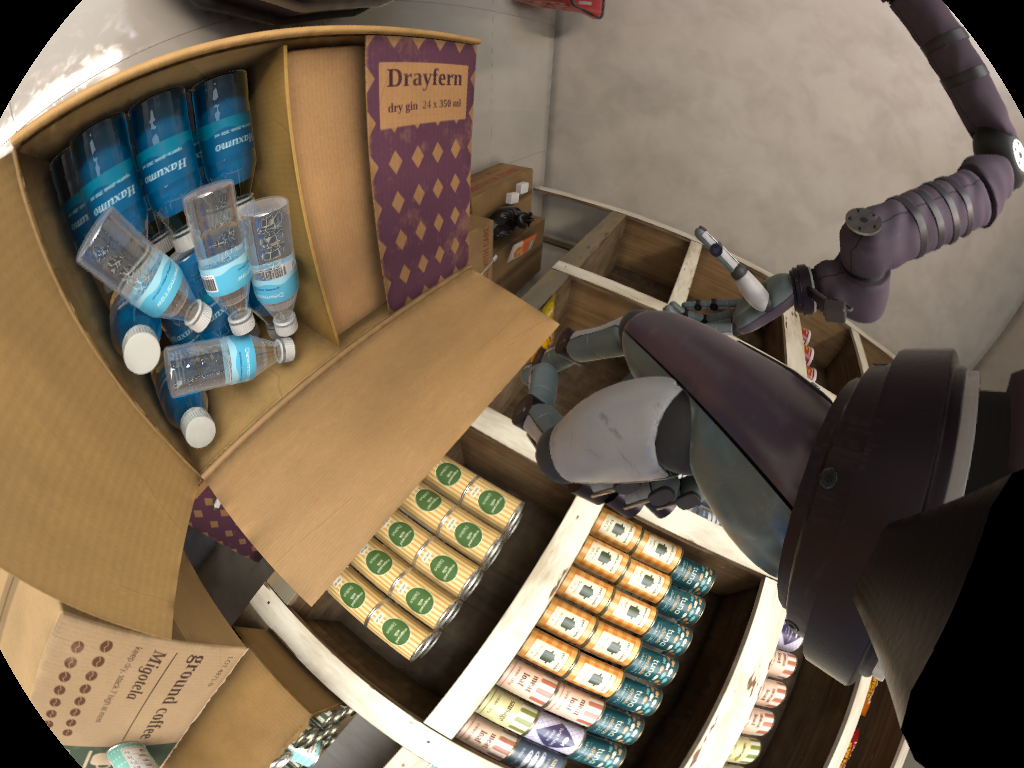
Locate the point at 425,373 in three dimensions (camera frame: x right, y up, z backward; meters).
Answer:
(-0.107, 0.013, -0.423)

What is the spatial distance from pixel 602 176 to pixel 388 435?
1.439 m

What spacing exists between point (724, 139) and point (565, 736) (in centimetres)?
170.8

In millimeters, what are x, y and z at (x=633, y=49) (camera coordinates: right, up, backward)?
(454, 1249, -810)

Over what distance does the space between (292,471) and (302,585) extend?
0.119 meters

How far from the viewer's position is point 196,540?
596 millimetres

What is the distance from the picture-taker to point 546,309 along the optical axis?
34.63 inches

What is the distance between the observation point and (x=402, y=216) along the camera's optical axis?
386 mm

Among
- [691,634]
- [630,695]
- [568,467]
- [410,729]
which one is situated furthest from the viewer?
[691,634]

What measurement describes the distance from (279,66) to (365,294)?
0.307 m

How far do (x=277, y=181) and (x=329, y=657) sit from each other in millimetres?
641

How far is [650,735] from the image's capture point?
43.8 centimetres

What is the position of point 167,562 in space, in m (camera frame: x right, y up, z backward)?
(-0.321, -0.166, -0.177)

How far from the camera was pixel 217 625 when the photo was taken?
0.832 feet

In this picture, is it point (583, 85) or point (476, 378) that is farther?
point (583, 85)

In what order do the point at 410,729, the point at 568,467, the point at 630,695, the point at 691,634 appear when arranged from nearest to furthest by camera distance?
the point at 568,467
the point at 410,729
the point at 630,695
the point at 691,634

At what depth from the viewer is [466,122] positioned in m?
0.382

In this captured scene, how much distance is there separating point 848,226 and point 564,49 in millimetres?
1390

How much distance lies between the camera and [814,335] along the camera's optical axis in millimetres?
1082

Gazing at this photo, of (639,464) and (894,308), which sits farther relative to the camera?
(894,308)

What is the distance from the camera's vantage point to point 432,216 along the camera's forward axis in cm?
43.3

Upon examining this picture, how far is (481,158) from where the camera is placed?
3.324 feet

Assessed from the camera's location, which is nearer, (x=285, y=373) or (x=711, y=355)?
(x=711, y=355)
